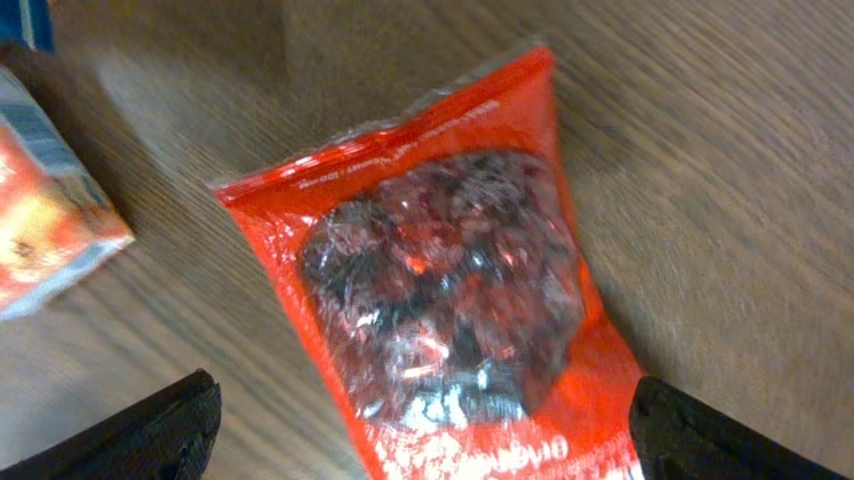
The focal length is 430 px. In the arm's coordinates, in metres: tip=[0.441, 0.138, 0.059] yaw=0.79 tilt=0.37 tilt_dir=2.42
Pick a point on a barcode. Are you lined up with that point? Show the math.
Barcode: pixel (40, 138)
Going straight down, the gripper lands at: (425, 353)
Gap right in the image ≈ -0.130 m
Gap up in the image ≈ 0.064 m
Image right, in the arm's axes = (cos(yaw), sin(yaw)) = (cos(0.79), sin(0.79)) = (0.704, 0.710)
Image up, in the arm's axes = (-sin(yaw), cos(yaw)) = (-0.710, 0.704)
Move = gap right × image right + gap up × image up = -0.130 × (0.704, 0.710) + 0.064 × (-0.710, 0.704) = (-0.137, -0.047) m
Goal = tip + move = (0.441, 0.138) + (-0.137, -0.047) = (0.304, 0.091) m
Length of the move = √((-0.137)² + (-0.047)²) = 0.145 m
Lined up (within 0.02 m)? 0.145 ≥ 0.02, so no
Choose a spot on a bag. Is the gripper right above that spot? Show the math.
Bag: pixel (407, 226)
Going straight down, the gripper lands at: (425, 353)
Gap right in the image ≈ -0.005 m
Gap up in the image ≈ 0.036 m
Image right, in the arm's axes = (cos(yaw), sin(yaw)) = (cos(0.79), sin(0.79)) = (0.704, 0.710)
Image up, in the arm's axes = (-sin(yaw), cos(yaw)) = (-0.710, 0.704)
Move = gap right × image right + gap up × image up = -0.005 × (0.704, 0.710) + 0.036 × (-0.710, 0.704) = (-0.029, 0.022) m
Goal = tip + move = (0.441, 0.138) + (-0.029, 0.022) = (0.412, 0.160) m
Length of the move = √((-0.029)² + 0.022²) = 0.036 m
Lined up (within 0.02 m)? 0.036 ≥ 0.02, so no
